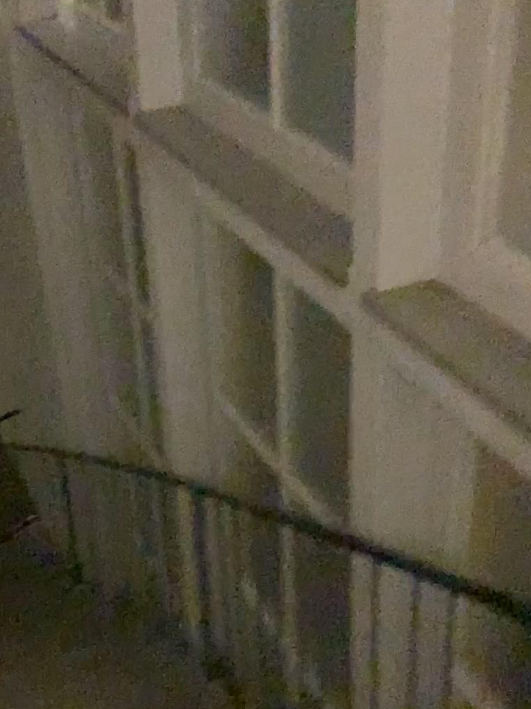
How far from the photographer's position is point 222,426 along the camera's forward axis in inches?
174

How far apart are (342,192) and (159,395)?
5.78 ft

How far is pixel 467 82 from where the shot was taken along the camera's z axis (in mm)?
2400

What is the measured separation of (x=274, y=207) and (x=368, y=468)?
2.73ft

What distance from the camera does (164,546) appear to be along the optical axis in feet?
15.5

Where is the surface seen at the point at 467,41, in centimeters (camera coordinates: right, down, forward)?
(42, -65, 236)

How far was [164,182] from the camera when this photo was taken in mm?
4151

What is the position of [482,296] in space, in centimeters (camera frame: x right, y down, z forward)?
(49, -13, 255)

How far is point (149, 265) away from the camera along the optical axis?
4.39 metres

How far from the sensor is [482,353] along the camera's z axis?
2.43 meters

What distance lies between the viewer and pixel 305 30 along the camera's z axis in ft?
9.84

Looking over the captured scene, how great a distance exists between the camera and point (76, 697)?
4.26m

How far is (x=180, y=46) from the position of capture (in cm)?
388

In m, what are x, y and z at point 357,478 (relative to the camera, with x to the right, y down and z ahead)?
(0.25, 0.34, 3.05)
